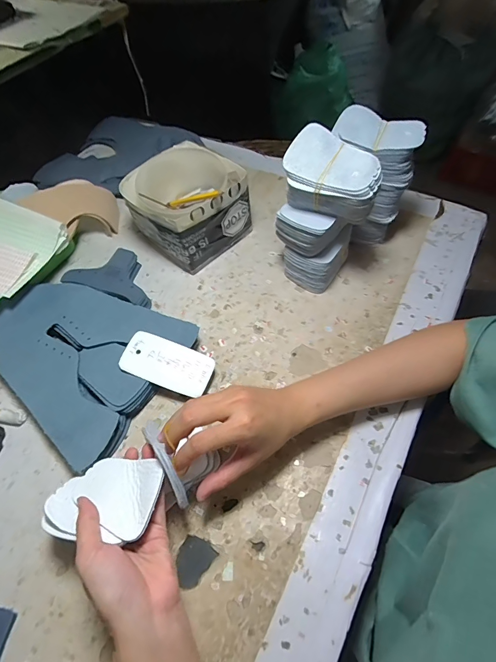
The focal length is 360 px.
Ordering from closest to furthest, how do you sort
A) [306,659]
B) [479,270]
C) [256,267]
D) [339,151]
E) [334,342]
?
[306,659] → [339,151] → [334,342] → [256,267] → [479,270]

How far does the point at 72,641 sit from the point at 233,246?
19.03 inches

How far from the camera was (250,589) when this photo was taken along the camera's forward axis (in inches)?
12.94

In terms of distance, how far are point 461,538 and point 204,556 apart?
0.732 feet

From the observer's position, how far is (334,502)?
361 mm

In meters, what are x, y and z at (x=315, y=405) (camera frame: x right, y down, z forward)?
(0.066, 0.073, 0.354)

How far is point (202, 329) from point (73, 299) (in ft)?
0.573

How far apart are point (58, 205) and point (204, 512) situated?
491mm

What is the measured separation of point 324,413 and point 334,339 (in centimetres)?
12.9

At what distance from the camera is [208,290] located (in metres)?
0.512

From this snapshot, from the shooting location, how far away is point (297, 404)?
349 mm

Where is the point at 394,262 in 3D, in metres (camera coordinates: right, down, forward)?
(0.206, -0.097, 0.511)

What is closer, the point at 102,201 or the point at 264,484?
the point at 264,484

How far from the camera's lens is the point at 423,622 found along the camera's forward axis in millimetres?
258

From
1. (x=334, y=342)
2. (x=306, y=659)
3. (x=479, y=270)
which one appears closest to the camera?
(x=306, y=659)

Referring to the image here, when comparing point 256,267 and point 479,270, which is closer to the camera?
point 256,267

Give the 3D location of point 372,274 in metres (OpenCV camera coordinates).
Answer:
(0.173, -0.079, 0.506)

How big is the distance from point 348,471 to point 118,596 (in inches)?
9.23

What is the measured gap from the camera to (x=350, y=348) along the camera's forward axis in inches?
17.71

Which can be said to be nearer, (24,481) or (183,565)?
(183,565)

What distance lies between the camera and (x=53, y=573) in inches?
13.67

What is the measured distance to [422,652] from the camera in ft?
0.791

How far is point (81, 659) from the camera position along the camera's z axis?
312 mm
